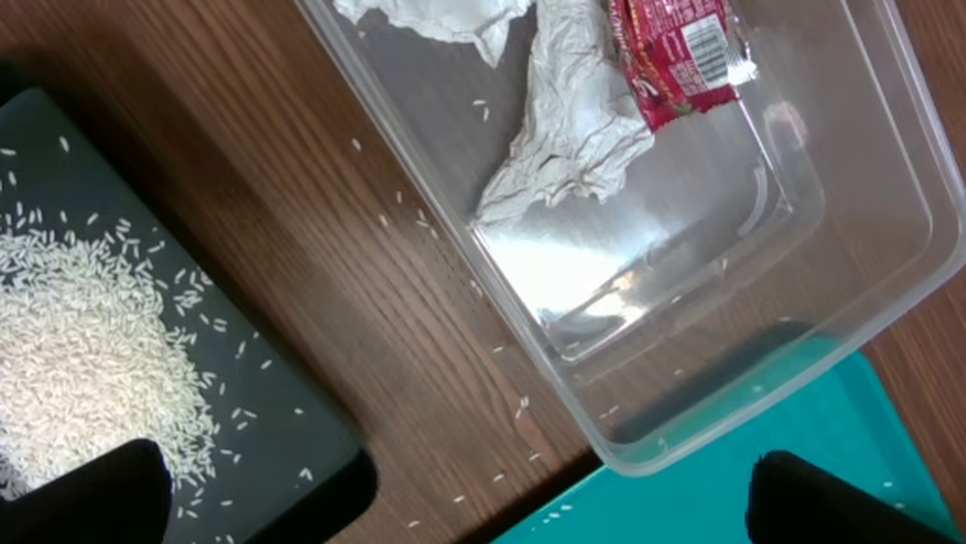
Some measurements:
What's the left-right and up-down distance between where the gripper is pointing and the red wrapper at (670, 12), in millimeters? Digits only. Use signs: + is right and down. (96, -51)
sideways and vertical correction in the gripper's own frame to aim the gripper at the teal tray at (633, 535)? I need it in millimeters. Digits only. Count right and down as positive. (106, 247)
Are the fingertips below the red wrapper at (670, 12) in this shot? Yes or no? yes
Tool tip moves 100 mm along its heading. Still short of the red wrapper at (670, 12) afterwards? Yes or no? yes
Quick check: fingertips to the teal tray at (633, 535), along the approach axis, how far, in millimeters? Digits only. 191
